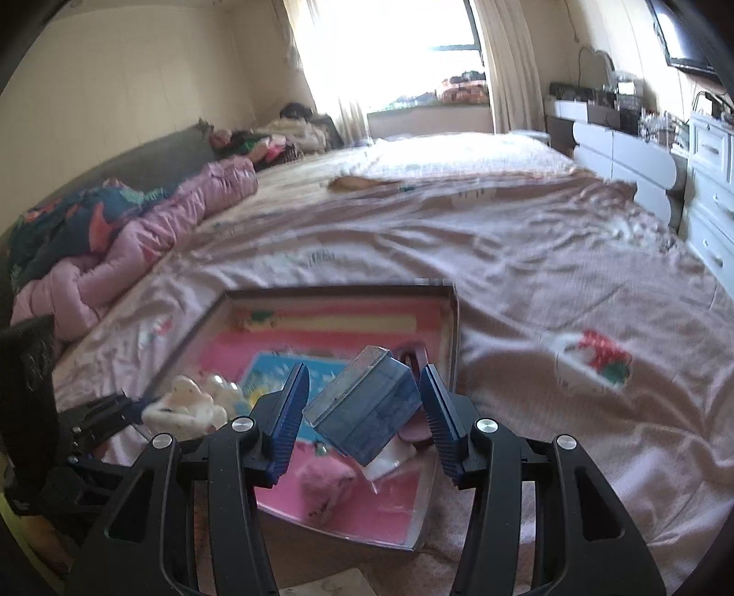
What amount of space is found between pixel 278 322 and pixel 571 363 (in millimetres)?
312

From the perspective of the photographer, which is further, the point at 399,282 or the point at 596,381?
the point at 399,282

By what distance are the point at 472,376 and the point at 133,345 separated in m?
0.53

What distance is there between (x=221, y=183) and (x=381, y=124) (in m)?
1.95

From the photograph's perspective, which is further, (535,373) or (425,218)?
(425,218)

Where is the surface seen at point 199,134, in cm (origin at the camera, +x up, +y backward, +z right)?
(133.4, -166.8, -130.8)

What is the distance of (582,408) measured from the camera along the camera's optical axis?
0.511ft

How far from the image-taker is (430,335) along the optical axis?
0.863ft

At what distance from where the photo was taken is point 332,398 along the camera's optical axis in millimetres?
105

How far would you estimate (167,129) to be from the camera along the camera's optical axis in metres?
1.52

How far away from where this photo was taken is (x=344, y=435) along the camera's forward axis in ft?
0.32

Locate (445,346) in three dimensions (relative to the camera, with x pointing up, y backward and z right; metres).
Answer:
(-0.041, -0.246, 0.074)

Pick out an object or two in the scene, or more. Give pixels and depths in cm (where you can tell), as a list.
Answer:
- pink quilt (152,234): 73.6 cm
- small clear blue plastic box (365,411)

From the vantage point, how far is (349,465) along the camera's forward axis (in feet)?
0.57

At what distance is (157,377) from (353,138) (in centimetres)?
267.2

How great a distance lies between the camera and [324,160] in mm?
1392

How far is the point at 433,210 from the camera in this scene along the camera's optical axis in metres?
0.48

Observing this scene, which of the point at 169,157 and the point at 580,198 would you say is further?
the point at 169,157
